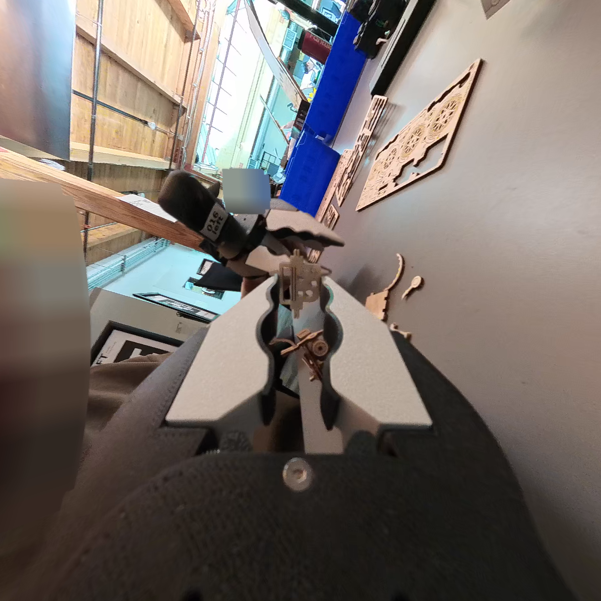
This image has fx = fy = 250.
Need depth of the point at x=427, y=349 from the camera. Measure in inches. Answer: 6.3 inches
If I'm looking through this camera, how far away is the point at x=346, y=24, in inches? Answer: 27.2 inches
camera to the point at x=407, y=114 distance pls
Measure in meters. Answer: 0.311 meters
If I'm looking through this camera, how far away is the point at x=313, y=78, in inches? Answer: 165.3 inches
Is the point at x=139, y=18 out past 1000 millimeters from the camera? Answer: yes
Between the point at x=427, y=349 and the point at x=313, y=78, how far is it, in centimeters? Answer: 549.4 centimeters
